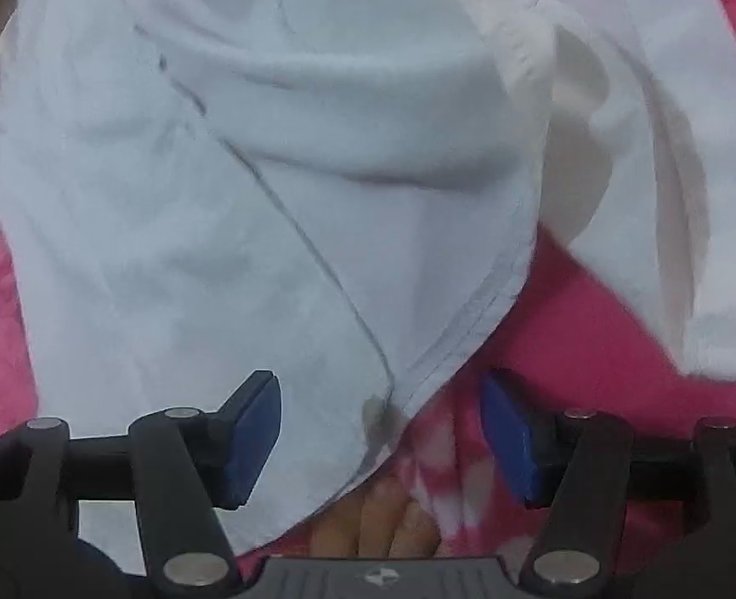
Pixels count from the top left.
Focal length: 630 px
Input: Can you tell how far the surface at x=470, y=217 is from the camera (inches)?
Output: 5.7
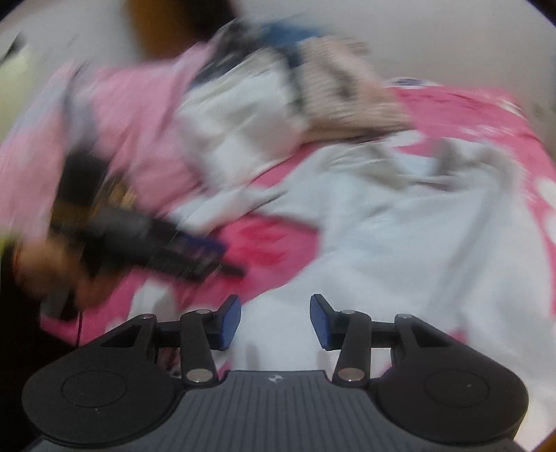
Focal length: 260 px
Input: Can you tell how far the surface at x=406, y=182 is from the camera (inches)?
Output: 12.5
